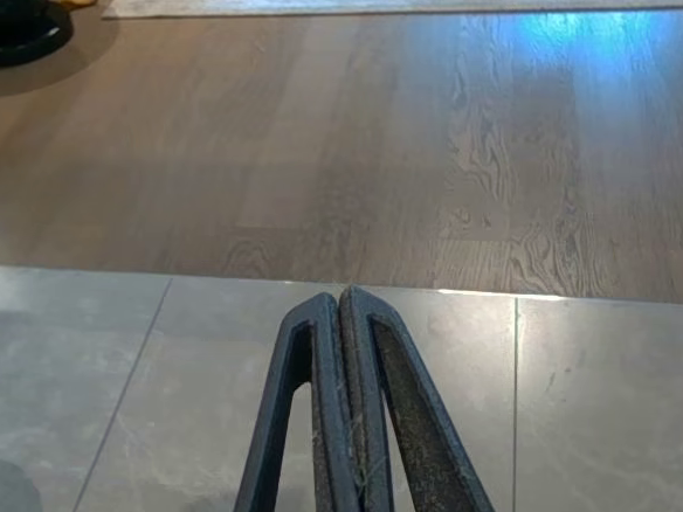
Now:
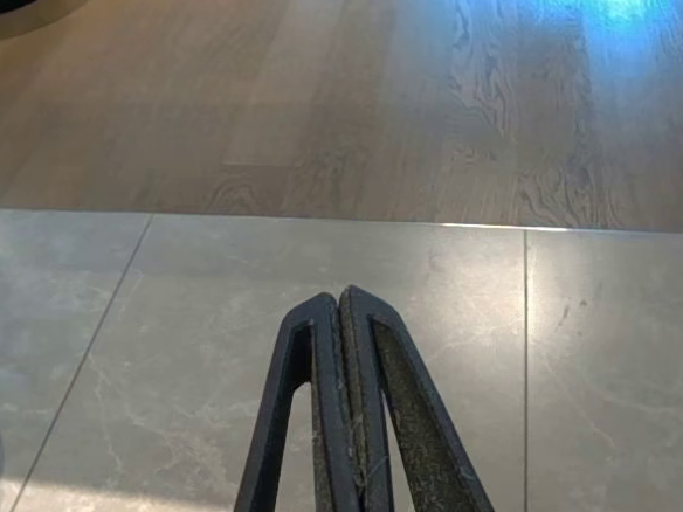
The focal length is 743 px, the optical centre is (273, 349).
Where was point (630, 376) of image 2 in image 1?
[609, 443]
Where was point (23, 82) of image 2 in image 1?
[46, 137]
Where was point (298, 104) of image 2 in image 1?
[306, 166]
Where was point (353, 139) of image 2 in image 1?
[358, 203]
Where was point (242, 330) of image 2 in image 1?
[257, 393]
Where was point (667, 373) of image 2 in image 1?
[642, 440]
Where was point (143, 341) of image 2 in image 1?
[167, 403]
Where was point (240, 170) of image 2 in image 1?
[252, 232]
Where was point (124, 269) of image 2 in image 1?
[147, 331]
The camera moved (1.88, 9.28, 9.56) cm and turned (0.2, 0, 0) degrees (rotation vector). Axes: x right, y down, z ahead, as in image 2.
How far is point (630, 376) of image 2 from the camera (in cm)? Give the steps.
Match in image 1: (609, 443)
Lens distortion: small
With the camera's turn undone = (609, 443) rotated by (-0.2, 0, 0) degrees = (609, 446)
Shift in y = 446 - 376 = 70 px
Pixels from centre = 446 - 349 = 97 px
Depth = (focal length * move down - pixels from centre * move ahead) / shift = (743 * 9.28 - 97 * 9.56) / 70 = (6895.04 - 927.32) / 70 = 5967.72 / 70 = 85.3 cm
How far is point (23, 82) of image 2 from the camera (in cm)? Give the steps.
Match in image 1: (46, 137)
Lens distortion: small
With the camera's turn undone = (46, 137) rotated by (-0.2, 0, 0) degrees = (46, 140)
Shift in y = 140 - 82 = 58 px
Pixels from centre = 140 - 349 = -209 px
Depth = (focal length * move down - pixels from centre * move ahead) / shift = (743 * 9.28 - (-209) * 9.56) / 58 = (6895.04 - (-1998.04)) / 58 = 8893.08 / 58 = 153.3 cm
